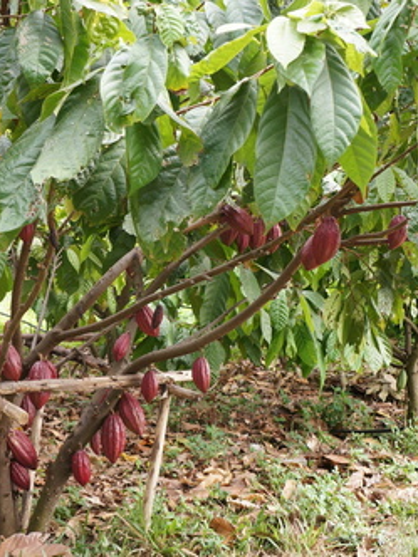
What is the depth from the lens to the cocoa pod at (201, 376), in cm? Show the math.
Opposite edges: (201, 356), (202, 392)
True span parallel to the image plane ≈ 10.3 cm
Span in pixels = √((202 - 201)² + (392 - 356)²) = 36 px
Focal length ≈ 720 px
Depth = focal length × true span / span in pixels = 720 × 10.3 / 36 = 206.0 cm
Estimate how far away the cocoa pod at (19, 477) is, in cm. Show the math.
Opposite edges: (17, 462), (19, 489)
True span parallel to the image plane ≈ 7.8 cm
Span in pixels = √((19 - 17)² + (489 - 462)²) = 27 px
Depth = focal length × true span / span in pixels = 720 × 7.8 / 27 = 208.0 cm
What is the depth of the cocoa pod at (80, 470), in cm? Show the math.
Opposite edges: (78, 450), (84, 486)
True span parallel to the image plane ≈ 10.6 cm
Span in pixels = √((84 - 78)² + (486 - 450)²) = 36 px
Depth = focal length × true span / span in pixels = 720 × 10.6 / 36 = 212.0 cm
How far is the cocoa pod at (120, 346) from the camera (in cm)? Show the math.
Opposite edges: (129, 332), (114, 361)
True span parallel to the image plane ≈ 9.4 cm
Span in pixels = √((129 - 114)² + (361 - 332)²) = 33 px
Depth = focal length × true span / span in pixels = 720 × 9.4 / 33 = 205.1 cm
